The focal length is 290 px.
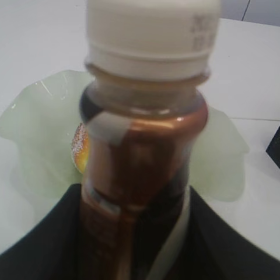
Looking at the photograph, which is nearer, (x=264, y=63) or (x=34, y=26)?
(x=34, y=26)

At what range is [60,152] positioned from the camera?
0.277 meters

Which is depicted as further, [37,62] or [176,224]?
[37,62]

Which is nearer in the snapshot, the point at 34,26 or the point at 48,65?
the point at 48,65

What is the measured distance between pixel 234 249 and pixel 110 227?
0.118 ft

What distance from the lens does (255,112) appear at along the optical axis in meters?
0.447

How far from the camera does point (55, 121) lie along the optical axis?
294 millimetres

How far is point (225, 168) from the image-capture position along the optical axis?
0.251m

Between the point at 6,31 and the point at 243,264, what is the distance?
1.897 ft

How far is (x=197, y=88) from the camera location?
1.578ft

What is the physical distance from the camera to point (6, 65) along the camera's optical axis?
16.46 inches

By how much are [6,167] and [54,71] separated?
21.6cm

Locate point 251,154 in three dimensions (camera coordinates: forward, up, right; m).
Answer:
(0.356, -0.017, 0.134)

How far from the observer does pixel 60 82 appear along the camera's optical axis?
30.0 cm

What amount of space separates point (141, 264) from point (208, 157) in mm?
207

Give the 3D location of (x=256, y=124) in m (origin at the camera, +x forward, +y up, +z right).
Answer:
(0.419, 0.022, 0.165)

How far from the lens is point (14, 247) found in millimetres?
75
